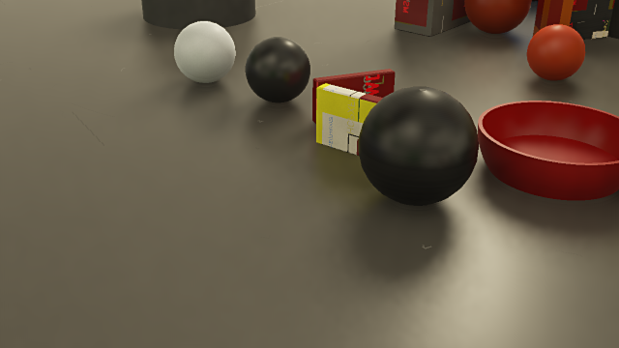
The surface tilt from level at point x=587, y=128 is 74°.
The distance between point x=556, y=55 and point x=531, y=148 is 12.4 cm.
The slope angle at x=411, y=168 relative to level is 89°.
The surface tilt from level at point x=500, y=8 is 90°.
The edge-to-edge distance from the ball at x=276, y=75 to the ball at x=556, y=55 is 16.3 cm.
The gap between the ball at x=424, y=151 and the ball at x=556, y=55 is 17.3 cm.
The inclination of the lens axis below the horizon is 27°.
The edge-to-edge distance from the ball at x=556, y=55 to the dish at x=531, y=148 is 9.3 cm.
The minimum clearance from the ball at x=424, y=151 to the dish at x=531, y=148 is 1.7 cm.
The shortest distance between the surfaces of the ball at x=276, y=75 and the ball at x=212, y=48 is 2.3 cm.
